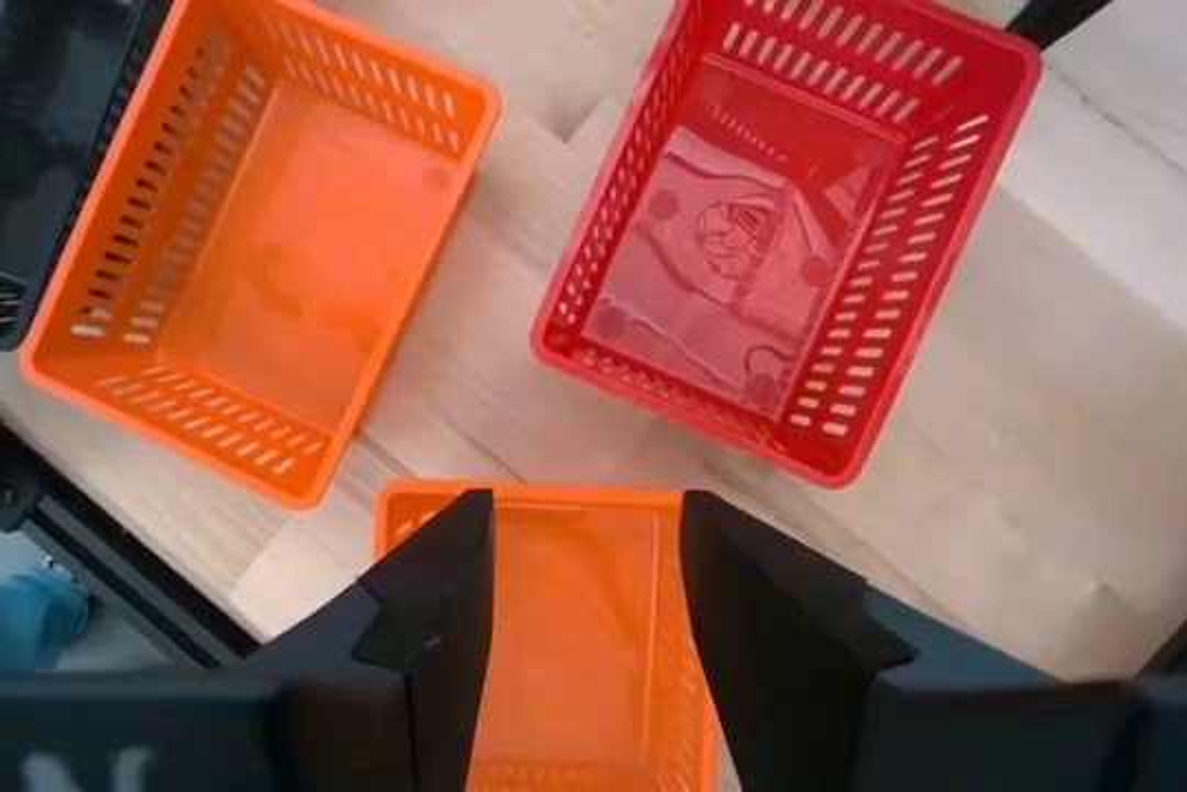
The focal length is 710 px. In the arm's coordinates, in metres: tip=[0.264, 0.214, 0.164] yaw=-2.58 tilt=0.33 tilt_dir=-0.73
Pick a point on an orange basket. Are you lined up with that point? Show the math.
Orange basket: pixel (280, 188)
Spot straight below the gripper: (594, 425)
Error right in the picture ≈ -0.127 m
Error up in the picture ≈ 0.095 m
Picture right, in the arm's axes = (cos(yaw), sin(yaw)) = (cos(-2.58), sin(-2.58)) = (-0.846, -0.533)
Picture up, in the arm's axes = (-sin(yaw), cos(yaw)) = (0.533, -0.846)
Move = error right × picture right + error up × picture up = -0.127 × (-0.846, -0.533) + 0.095 × (0.533, -0.846) = (0.158, -0.013) m
New position = tip + move = (0.264, 0.214) + (0.158, -0.013) = (0.422, 0.201) m
Length of the move = √(0.158² + (-0.013)²) = 0.159 m
Lined up (within 0.02 m)? 0.159 ≥ 0.02, so no
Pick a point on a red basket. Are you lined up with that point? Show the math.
Red basket: pixel (799, 172)
Spot straight below the gripper: (594, 425)
Error right in the picture ≈ 0.079 m
Error up in the picture ≈ 0.100 m
Picture right, in the arm's axes = (cos(yaw), sin(yaw)) = (cos(-2.58), sin(-2.58)) = (-0.846, -0.533)
Picture up, in the arm's axes = (-sin(yaw), cos(yaw)) = (0.533, -0.846)
Move = error right × picture right + error up × picture up = 0.079 × (-0.846, -0.533) + 0.100 × (0.533, -0.846) = (-0.014, -0.127) m
New position = tip + move = (0.264, 0.214) + (-0.014, -0.127) = (0.250, 0.087) m
Length of the move = √((-0.014)² + (-0.127)²) = 0.128 m
Lined up (within 0.02 m)? 0.128 ≥ 0.02, so no
